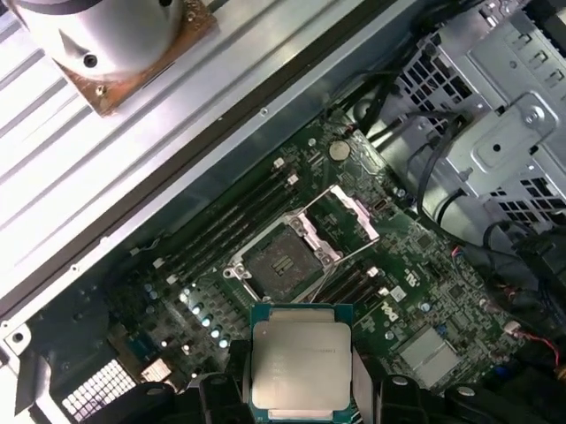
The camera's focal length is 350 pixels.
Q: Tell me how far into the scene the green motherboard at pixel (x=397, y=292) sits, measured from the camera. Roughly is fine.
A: approximately 35 cm
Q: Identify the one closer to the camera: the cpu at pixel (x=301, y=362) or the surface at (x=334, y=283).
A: the cpu at pixel (x=301, y=362)
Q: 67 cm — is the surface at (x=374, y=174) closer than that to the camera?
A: yep
